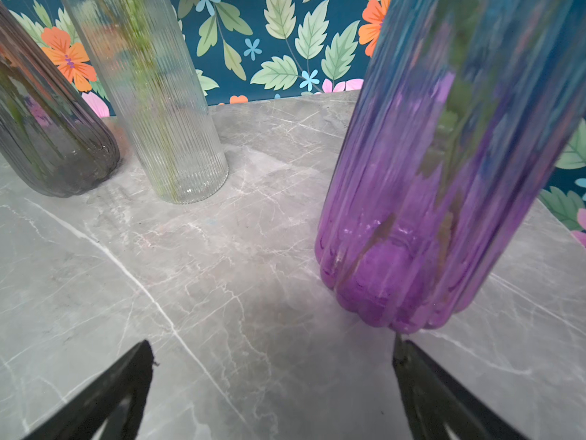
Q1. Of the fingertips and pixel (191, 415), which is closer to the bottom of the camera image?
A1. pixel (191, 415)

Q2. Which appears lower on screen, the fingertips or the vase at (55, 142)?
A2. the fingertips

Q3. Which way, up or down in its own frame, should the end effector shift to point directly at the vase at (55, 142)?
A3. up

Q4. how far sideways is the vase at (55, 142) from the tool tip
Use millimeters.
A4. left 216mm

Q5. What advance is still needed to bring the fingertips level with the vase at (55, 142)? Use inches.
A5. roughly 7.5in

